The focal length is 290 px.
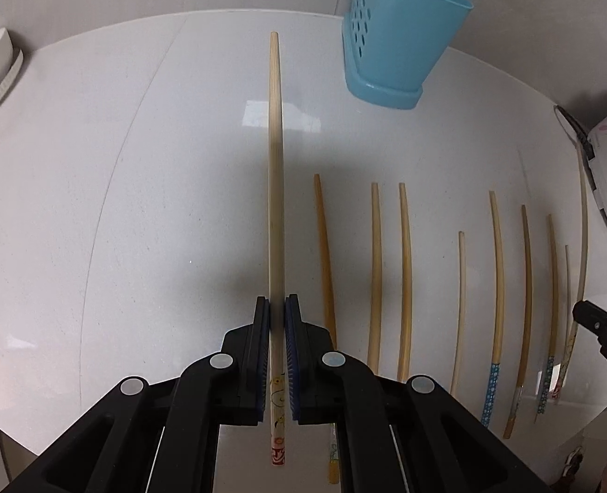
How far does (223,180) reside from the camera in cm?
22.0

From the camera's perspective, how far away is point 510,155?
275 millimetres

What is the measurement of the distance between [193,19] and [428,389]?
0.426 meters

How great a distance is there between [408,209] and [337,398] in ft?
0.649

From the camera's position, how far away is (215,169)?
0.221 m

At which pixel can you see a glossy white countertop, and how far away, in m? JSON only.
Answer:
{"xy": [90, 212], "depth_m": 0.198}

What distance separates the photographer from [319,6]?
0.272 meters

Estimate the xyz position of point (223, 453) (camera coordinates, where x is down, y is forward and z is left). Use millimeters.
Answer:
(160, 171, 57)

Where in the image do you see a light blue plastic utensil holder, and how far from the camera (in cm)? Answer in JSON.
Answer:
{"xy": [400, 30], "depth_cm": 18.7}

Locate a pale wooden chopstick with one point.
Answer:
[275, 176]

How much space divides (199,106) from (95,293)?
194mm

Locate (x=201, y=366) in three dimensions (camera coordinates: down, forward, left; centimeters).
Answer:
(3.4, 7.2, 2.8)

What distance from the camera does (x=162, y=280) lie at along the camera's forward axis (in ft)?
0.641

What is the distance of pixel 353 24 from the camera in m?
0.241

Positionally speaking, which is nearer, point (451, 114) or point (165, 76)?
point (165, 76)

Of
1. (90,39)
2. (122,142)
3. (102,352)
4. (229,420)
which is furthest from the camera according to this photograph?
(90,39)

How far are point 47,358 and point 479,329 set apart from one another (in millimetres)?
394

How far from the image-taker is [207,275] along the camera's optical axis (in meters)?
0.201

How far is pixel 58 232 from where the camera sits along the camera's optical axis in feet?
0.619

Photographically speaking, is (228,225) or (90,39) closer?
(228,225)
